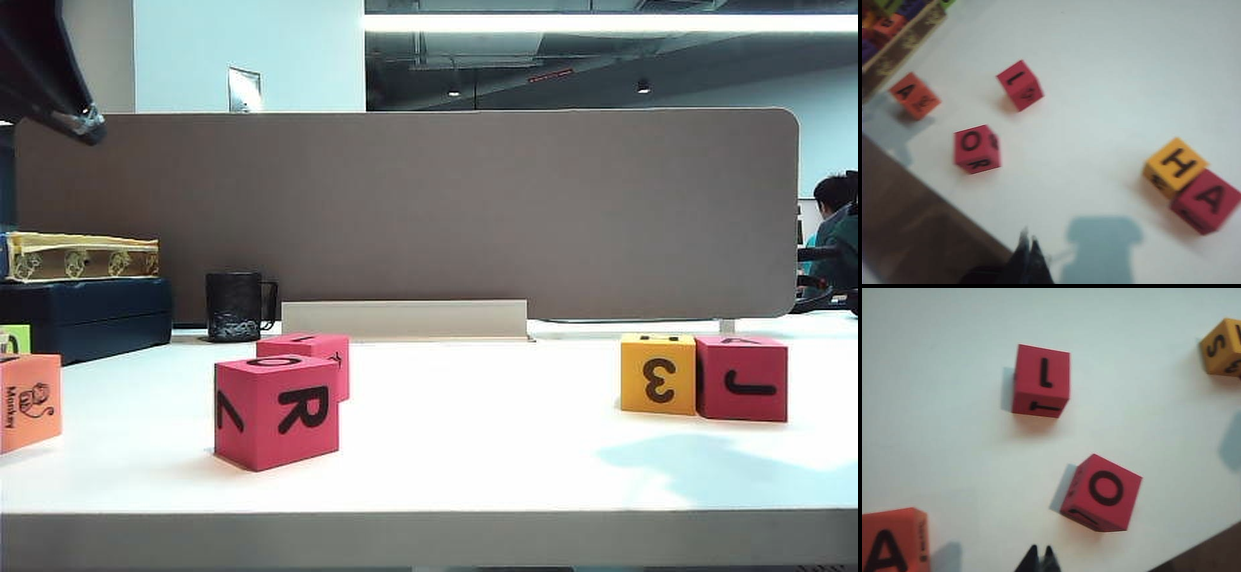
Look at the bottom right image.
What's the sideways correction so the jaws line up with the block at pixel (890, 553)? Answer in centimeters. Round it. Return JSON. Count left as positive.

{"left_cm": 11}

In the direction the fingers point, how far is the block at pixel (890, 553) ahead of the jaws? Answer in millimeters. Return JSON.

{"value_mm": 68}

